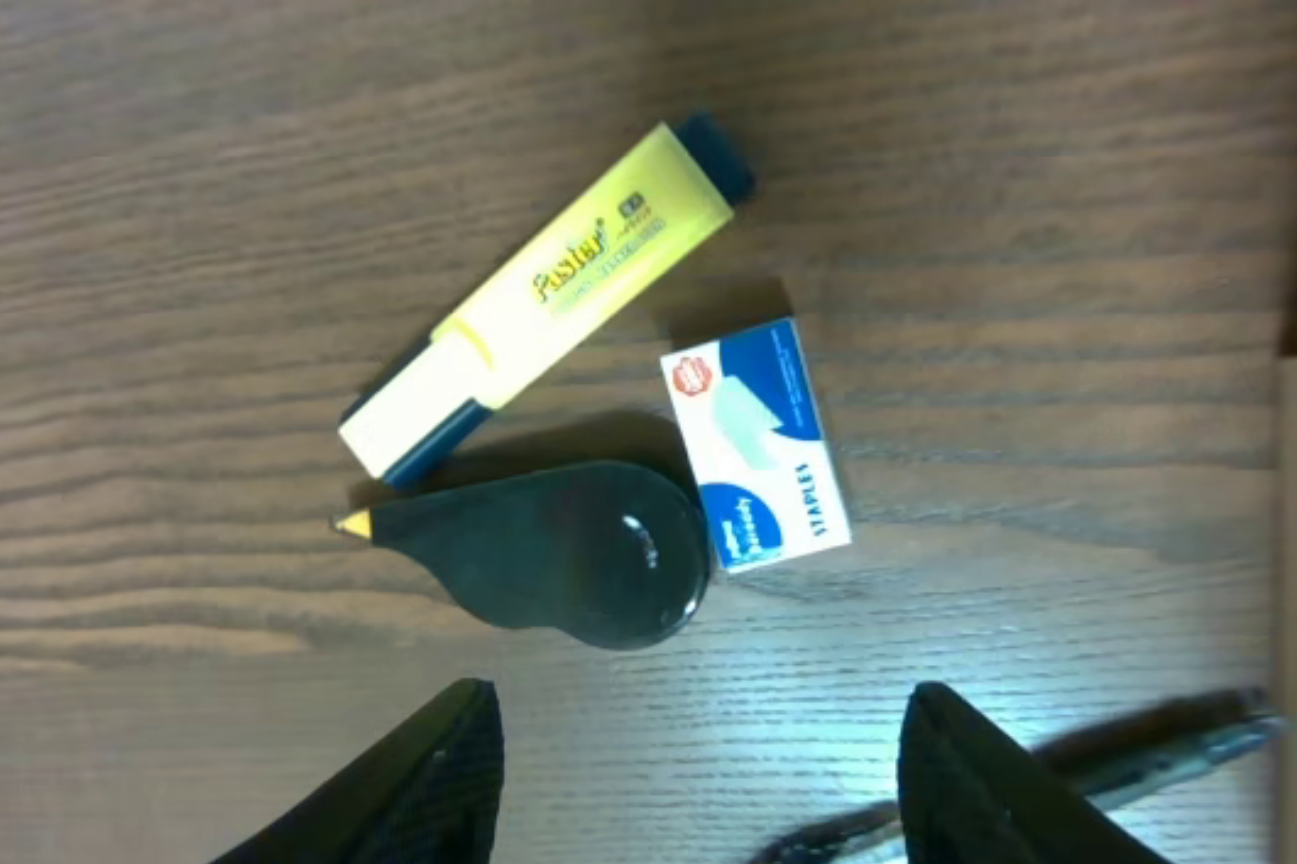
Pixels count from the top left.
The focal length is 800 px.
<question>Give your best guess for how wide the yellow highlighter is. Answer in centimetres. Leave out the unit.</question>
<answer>2.4</answer>
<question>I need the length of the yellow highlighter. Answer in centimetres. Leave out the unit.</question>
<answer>11.4</answer>
